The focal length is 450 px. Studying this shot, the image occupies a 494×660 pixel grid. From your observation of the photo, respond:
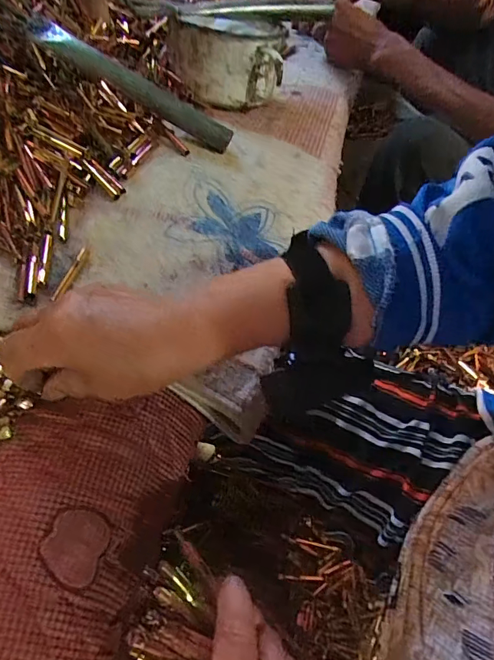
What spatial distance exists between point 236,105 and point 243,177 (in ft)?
0.499

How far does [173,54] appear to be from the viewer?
20.68 inches

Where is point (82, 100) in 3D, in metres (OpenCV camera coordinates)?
(-0.162, -0.226, 0.444)

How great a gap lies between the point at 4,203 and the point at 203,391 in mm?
248

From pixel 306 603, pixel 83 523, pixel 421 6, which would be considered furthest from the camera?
pixel 421 6

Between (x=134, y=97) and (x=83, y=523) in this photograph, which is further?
(x=134, y=97)

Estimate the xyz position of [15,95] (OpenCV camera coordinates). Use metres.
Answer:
(-0.229, -0.231, 0.445)

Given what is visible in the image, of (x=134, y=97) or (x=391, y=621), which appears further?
(x=134, y=97)

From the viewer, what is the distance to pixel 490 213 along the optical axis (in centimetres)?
22.8

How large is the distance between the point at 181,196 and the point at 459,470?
0.320m

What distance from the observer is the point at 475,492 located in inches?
11.85

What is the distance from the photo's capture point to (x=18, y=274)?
356mm

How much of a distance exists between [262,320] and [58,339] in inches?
4.52

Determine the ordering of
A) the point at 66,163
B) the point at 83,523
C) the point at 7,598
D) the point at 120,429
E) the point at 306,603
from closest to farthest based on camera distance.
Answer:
the point at 7,598 → the point at 83,523 → the point at 120,429 → the point at 66,163 → the point at 306,603

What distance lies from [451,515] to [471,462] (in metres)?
0.056

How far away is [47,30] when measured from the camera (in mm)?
426

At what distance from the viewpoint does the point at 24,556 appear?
0.232 meters

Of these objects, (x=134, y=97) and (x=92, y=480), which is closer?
(x=92, y=480)

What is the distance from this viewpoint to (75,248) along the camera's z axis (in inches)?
14.81

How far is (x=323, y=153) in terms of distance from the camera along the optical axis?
534 millimetres

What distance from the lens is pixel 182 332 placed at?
252mm

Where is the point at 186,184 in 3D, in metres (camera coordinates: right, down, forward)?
(-0.056, -0.135, 0.419)

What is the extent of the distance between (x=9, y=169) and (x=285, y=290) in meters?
0.300
